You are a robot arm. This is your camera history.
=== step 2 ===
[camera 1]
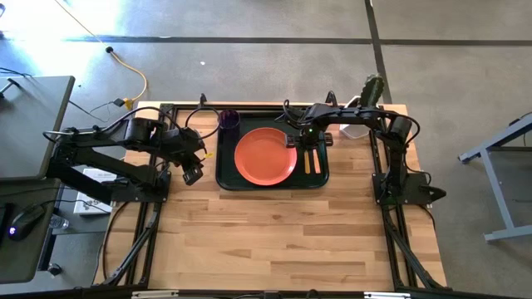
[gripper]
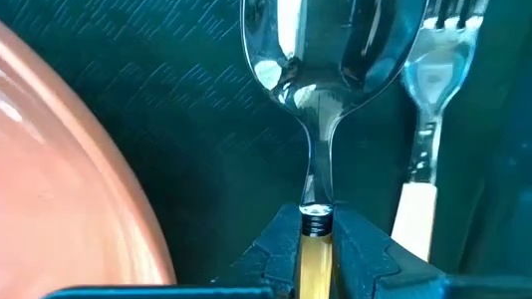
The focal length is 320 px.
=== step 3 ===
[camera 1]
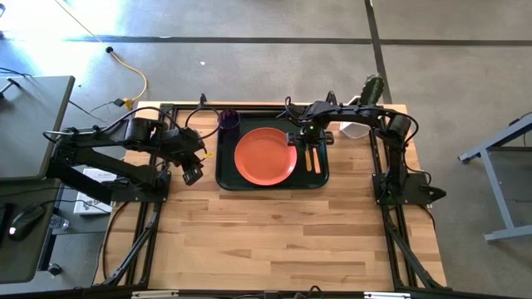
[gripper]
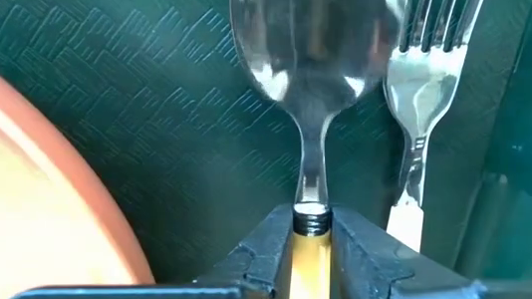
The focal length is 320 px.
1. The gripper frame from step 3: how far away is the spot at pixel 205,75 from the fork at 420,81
about 2.6 inches
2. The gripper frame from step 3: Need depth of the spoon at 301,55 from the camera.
about 3.3 inches
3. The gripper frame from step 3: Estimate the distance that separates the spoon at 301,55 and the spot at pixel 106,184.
about 3.5 inches
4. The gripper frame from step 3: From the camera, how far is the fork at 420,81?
about 3.8 inches
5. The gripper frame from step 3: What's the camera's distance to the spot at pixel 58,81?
about 4.3 inches
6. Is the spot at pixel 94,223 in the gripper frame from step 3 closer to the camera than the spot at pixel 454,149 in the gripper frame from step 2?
yep
